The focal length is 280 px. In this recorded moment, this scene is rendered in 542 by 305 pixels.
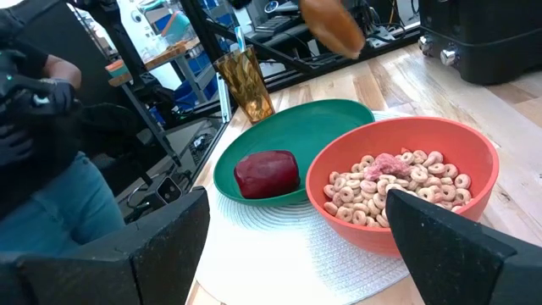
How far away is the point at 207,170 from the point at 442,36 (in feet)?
1.60

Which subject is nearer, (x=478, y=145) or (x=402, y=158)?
(x=478, y=145)

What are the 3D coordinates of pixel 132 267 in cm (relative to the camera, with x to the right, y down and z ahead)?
(-2.9, 2.4, 5.7)

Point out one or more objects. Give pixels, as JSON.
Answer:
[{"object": "person", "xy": [42, 127]}]

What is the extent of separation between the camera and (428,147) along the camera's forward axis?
0.929 ft

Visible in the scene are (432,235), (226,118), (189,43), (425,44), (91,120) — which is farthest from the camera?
(189,43)

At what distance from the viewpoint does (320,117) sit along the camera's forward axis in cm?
49.9

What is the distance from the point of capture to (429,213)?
0.08 m

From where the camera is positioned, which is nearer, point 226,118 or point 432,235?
point 432,235

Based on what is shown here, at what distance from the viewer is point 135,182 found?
2.91 meters

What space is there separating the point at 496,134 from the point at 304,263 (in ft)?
0.91

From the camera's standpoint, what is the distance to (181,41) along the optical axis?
8.398ft

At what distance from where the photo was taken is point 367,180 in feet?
0.88

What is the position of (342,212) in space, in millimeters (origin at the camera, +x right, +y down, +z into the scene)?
(65, 54, 257)

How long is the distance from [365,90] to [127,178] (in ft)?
9.40

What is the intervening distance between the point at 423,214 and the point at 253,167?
271 mm

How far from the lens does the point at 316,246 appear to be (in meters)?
0.29

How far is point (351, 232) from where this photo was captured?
8.35 inches
